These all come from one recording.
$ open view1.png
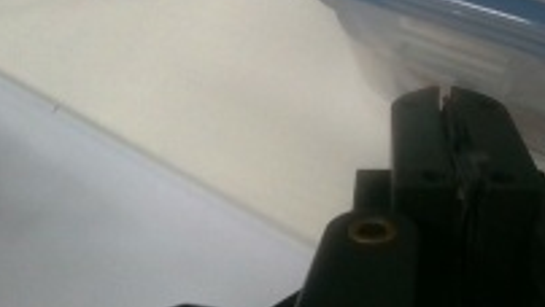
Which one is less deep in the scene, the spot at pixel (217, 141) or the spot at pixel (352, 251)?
the spot at pixel (352, 251)

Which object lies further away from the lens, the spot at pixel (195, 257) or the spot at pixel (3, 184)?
the spot at pixel (3, 184)

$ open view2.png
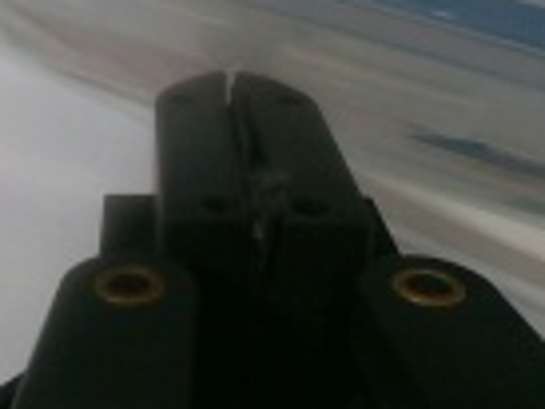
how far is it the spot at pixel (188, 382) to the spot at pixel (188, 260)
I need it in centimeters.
1.7 centimeters

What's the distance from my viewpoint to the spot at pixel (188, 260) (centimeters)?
7.8 centimeters

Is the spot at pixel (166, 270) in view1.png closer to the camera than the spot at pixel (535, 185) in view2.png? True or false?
false

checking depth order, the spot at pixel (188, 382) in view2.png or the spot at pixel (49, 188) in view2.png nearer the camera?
the spot at pixel (188, 382) in view2.png

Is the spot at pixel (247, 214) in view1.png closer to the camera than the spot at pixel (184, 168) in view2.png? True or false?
false

